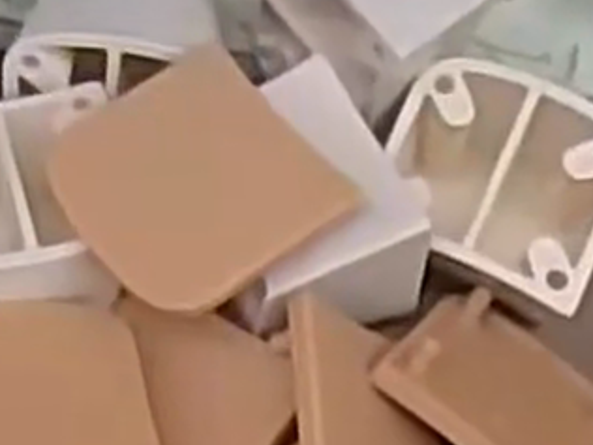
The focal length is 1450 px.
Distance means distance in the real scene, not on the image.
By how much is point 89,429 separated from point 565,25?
0.178m

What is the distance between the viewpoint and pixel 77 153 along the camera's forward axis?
311 mm

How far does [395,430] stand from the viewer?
314 mm

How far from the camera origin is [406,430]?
1.039 feet

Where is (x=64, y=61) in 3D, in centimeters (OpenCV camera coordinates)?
(-5.4, -3.8, 33.4)

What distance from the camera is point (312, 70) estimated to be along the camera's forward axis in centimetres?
32.9

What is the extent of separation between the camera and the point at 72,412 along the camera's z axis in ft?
0.960

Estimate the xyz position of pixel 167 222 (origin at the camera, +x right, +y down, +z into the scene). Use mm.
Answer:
(-27, 0, 302)

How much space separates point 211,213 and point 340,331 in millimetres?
37

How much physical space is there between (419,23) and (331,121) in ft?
0.094

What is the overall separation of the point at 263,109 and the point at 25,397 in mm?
80

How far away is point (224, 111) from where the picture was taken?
1.035ft

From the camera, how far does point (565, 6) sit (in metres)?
0.396

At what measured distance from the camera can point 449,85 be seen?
339 mm

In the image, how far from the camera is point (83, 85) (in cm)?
33.2

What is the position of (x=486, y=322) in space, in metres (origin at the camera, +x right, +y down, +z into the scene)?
(0.044, 0.023, 0.345)
